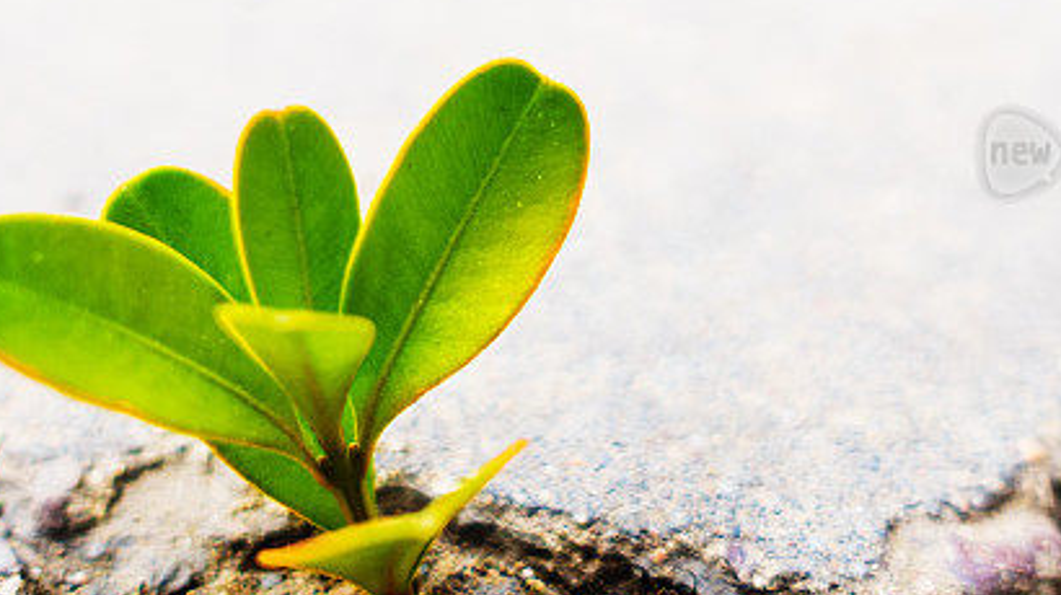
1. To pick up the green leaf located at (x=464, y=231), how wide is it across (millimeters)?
12 mm
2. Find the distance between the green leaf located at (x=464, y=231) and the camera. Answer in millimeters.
114 mm
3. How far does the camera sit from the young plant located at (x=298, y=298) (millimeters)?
117 mm
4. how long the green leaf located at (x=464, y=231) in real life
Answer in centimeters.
2.8 cm
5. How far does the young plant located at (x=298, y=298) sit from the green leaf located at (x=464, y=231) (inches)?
0.5 in
